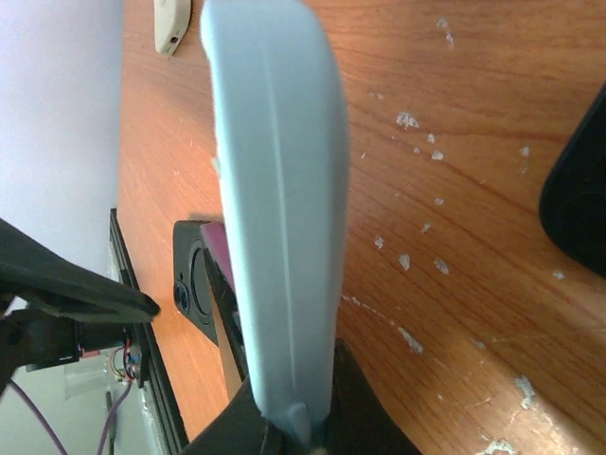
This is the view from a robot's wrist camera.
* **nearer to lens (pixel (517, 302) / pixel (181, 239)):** pixel (517, 302)
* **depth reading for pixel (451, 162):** 101 millimetres
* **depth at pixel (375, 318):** 128 millimetres
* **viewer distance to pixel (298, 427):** 63 millimetres
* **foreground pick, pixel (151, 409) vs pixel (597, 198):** pixel (597, 198)
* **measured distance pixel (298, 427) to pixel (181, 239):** 242 millimetres
